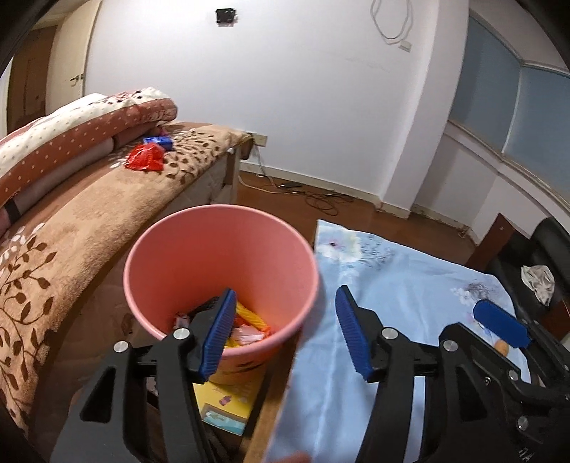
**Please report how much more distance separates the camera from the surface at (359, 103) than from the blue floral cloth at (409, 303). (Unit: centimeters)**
roughly 101.2 centimeters

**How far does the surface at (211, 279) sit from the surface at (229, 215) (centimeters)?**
roughly 12.2 centimeters

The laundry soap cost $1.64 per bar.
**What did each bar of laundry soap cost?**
$1.64

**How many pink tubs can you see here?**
Just one.

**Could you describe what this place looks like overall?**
It looks like a bedroom with pale walls and a brown floor, with a bed on the left and a cloth-covered surface on the right. A round tub with some items inside sits between them, and black gripper parts with blue tips reach in from the bottom and right.

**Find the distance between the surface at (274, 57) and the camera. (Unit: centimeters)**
roughly 115.4 centimeters

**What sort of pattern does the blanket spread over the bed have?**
It has dark brown leafy sprigs and animal-print-like spots on a tan background.

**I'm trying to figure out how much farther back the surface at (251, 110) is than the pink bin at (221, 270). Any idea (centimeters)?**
roughly 105.9 centimeters

